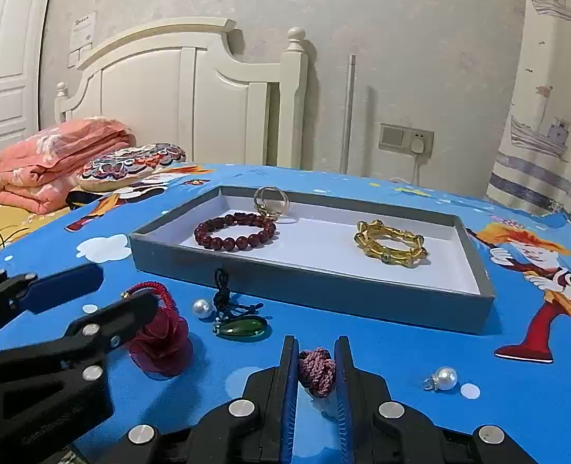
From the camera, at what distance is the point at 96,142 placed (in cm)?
116.3

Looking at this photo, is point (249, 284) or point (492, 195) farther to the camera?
point (492, 195)

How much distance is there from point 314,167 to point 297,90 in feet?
0.923

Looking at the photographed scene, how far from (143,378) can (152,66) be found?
4.571 ft

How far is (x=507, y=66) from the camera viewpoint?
2.453 ft

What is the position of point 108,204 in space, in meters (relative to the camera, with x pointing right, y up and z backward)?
(-0.277, 0.049, -0.451)

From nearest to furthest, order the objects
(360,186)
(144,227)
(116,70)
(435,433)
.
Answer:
(435,433), (144,227), (360,186), (116,70)

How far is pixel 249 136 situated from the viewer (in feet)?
3.697

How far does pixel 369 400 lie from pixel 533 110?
2.593ft

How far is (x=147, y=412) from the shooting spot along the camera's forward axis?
136 mm

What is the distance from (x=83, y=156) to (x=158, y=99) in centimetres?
39.3

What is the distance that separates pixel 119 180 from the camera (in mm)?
842

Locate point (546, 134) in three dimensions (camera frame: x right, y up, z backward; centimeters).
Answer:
(57.9, 24.5, -53.2)

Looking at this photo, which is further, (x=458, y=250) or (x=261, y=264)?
(x=458, y=250)

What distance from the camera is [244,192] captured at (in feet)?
1.304

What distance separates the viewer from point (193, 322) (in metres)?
0.206

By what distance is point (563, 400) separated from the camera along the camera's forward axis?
123 millimetres

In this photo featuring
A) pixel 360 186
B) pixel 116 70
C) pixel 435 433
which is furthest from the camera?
pixel 116 70

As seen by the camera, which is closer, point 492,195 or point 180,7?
point 492,195

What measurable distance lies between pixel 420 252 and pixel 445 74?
0.861 metres

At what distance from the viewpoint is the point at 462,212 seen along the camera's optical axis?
44.8cm

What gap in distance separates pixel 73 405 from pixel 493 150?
112.2cm

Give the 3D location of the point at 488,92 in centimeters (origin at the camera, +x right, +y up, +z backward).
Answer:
(62.2, 46.4, -80.8)
